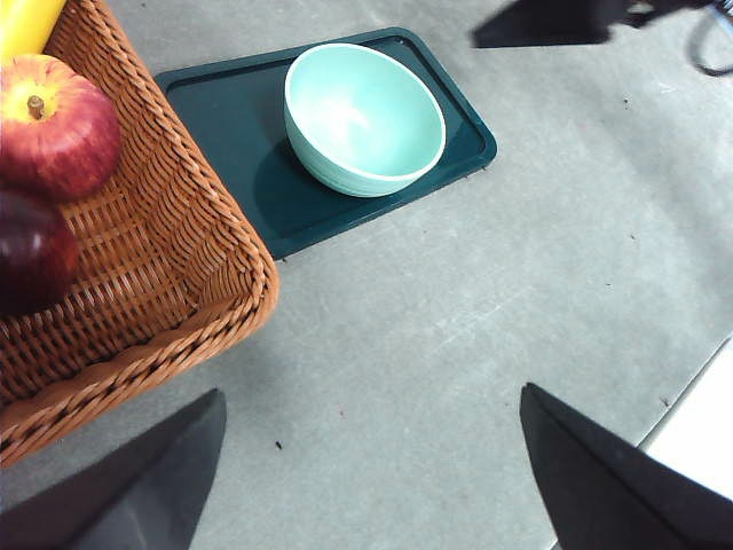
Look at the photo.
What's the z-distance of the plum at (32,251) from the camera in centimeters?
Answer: 24.0 cm
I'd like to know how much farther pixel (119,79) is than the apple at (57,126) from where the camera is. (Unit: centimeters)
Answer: 5.0 cm
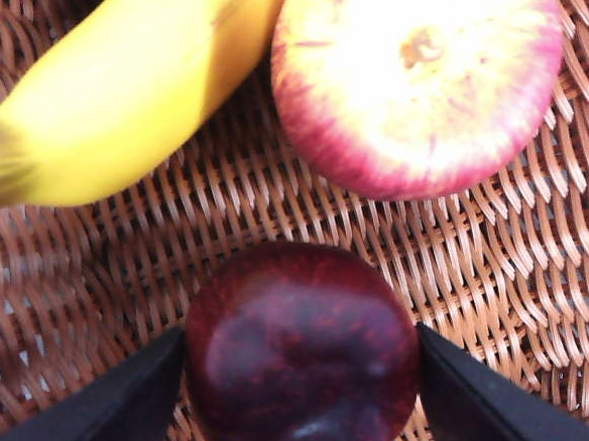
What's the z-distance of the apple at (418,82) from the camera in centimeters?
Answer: 10.0 cm
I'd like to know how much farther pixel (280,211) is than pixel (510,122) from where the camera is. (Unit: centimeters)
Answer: 5.9 cm
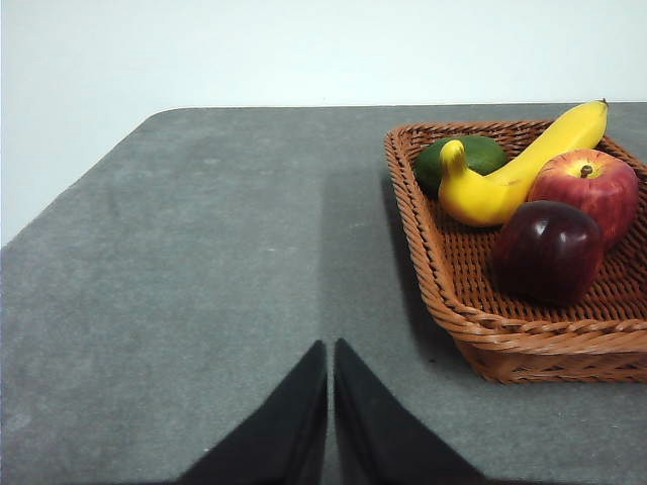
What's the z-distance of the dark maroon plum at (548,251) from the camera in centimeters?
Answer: 26.6 cm
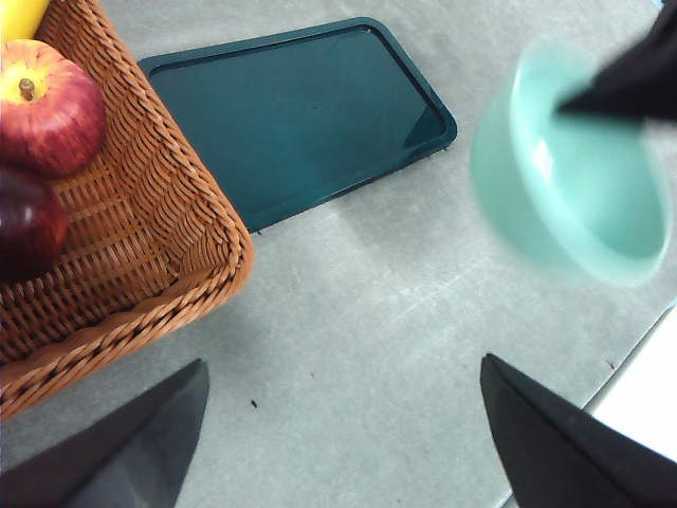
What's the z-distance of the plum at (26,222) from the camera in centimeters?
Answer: 23.9 cm
